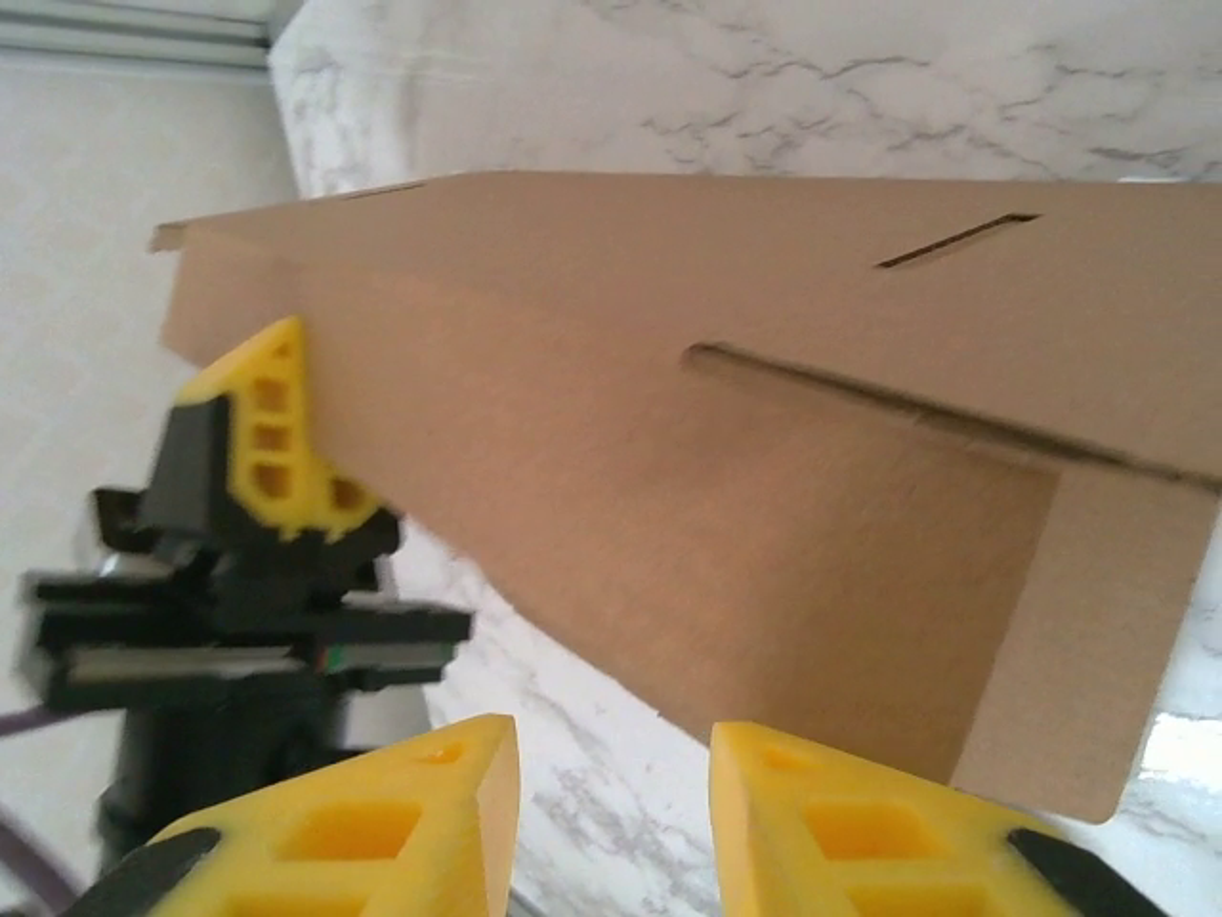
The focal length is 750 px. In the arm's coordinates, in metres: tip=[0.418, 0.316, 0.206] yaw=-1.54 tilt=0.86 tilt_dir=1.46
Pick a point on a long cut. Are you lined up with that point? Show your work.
Long cut: pixel (865, 390)
Spot straight below the gripper: (712, 698)
Error right in the image ≈ 0.008 m
Error up in the image ≈ 0.043 m
Image right, in the arm's axes = (cos(yaw), sin(yaw)) = (cos(-1.54), sin(-1.54)) = (0.031, -1.000)
Image up, in the arm's axes = (-sin(yaw), cos(yaw)) = (1.000, 0.031)
Move = error right × image right + error up × image up = 0.008 × (0.031, -1.000) + 0.043 × (1.000, 0.031) = (0.043, -0.007) m
New position = tip + move = (0.418, 0.316) + (0.043, -0.007) = (0.461, 0.309) m
Distance to move = √(0.043² + (-0.007)²) = 0.044 m
Lined up (within 0.02 m)? 0.044 ≥ 0.02, so no
